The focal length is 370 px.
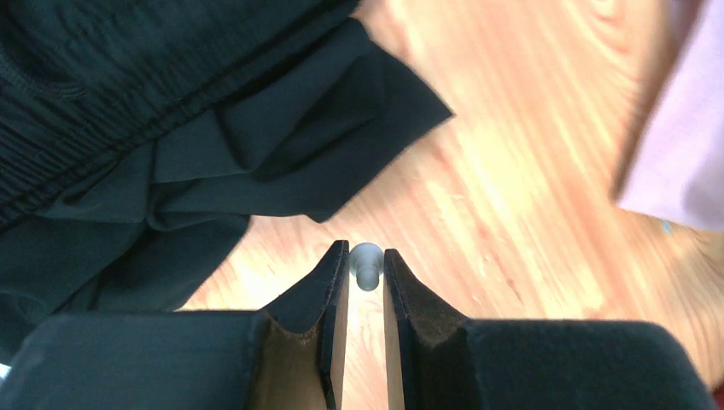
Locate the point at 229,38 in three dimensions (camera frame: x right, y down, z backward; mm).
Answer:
(-47, -57, -123)

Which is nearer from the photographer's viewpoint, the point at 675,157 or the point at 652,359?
the point at 652,359

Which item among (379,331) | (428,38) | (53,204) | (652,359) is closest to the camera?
(652,359)

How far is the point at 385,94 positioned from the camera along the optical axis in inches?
6.93

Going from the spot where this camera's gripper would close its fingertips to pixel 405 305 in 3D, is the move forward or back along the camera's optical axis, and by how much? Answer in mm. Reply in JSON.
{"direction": "back", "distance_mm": 64}

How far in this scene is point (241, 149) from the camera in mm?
138

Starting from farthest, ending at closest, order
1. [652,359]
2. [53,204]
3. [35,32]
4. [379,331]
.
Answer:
[379,331] → [53,204] → [35,32] → [652,359]

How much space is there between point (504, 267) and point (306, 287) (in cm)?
16.3

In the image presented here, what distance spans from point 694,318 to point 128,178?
34.2cm

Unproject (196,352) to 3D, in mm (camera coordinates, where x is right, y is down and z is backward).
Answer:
(-15, 12, -32)

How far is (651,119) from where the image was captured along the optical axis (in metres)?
0.20

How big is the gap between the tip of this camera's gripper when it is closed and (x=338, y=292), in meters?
0.06

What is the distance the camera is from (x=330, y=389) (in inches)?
2.84

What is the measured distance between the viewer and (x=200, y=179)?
0.496ft

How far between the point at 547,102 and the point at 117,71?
20.5cm

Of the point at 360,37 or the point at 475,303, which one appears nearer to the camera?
the point at 360,37

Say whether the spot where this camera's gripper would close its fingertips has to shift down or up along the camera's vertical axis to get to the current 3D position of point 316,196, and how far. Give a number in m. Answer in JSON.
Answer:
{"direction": "up", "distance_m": 0.024}

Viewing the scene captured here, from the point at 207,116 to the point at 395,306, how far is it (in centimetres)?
9.7

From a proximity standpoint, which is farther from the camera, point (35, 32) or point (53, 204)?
point (53, 204)

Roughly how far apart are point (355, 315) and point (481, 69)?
157mm

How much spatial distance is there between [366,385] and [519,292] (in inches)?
4.39

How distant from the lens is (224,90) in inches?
5.20

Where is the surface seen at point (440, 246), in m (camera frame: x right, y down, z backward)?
(0.042, 0.022, -0.218)

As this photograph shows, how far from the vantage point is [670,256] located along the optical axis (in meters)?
0.24

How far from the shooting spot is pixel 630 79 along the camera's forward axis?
21.2 centimetres

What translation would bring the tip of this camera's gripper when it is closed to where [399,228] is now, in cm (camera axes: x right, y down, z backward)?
(1.8, -0.7, -6.3)

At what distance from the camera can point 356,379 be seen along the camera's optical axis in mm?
227
